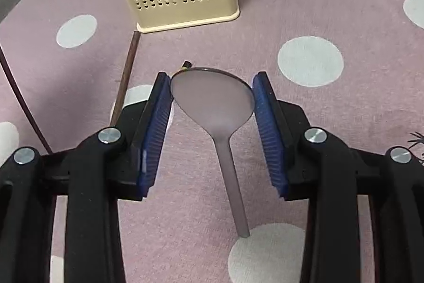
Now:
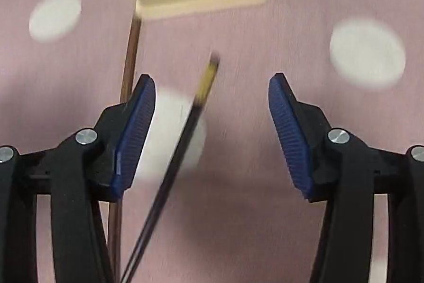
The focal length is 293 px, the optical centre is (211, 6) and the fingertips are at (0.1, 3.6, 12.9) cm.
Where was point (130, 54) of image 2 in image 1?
[129, 61]
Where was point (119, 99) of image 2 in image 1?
[117, 98]
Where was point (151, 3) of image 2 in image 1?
[147, 24]
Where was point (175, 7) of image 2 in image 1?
[165, 27]
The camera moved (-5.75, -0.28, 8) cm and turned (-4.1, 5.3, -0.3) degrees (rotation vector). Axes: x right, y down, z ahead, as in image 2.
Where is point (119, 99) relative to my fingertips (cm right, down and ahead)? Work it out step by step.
Same point in image 1: (117, 98)
Lens distortion: noticeable, but triangulation still works here
Corrected for the turn = (117, 98) rotated by (4.1, -5.3, 0.3) degrees = (88, 78)
Disparity in x = 88 - 119 = -31 px
Pixels from centre = 88 - 211 = -123 px
Depth = (focal length × move right - pixels from centre × move ahead) / disparity = (293 × (-5.75) - (-123) × 8) / (-31) = (-1684.75 - (-984)) / (-31) = -700.75 / (-31) = 22.6 cm
Right of the camera ≈ -7.6 cm
Down from the camera ≈ 7.6 cm
Offset = (right, down, depth) - fingertips = (-7.6, 7.6, 22.6) - (0.1, 3.6, 12.9) = (-7.7, 4.0, 9.7) cm
Would the fingertips close on that exact spot? no
